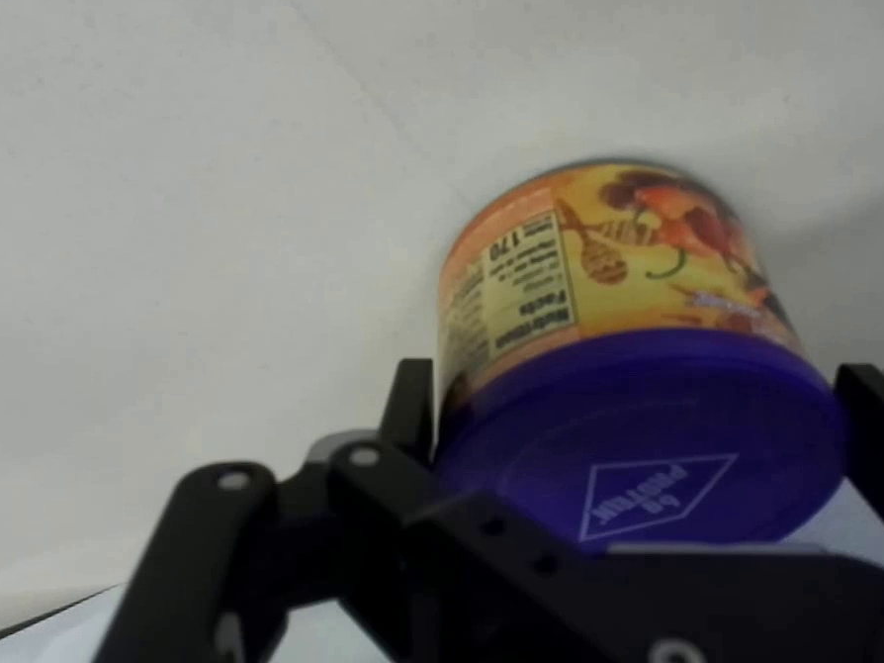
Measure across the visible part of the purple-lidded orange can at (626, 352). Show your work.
Real size: about 7.5 cm
Opposite edges: (439, 352), (802, 352)
Apparent size = 802 - 439 = 363 px
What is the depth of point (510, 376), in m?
0.14
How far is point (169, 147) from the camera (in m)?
0.17
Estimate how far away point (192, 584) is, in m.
0.09
